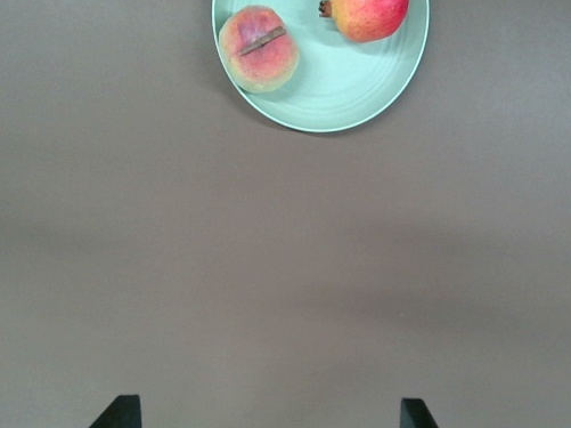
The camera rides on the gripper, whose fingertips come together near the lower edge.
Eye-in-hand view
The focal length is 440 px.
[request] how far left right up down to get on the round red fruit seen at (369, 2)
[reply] 75 millimeters to the right; 256 millimeters up
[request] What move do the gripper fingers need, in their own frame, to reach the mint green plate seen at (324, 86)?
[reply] 37 millimeters to the right; 200 millimeters up; 355 millimeters forward
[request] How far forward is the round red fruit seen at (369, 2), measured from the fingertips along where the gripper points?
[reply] approximately 274 millimeters
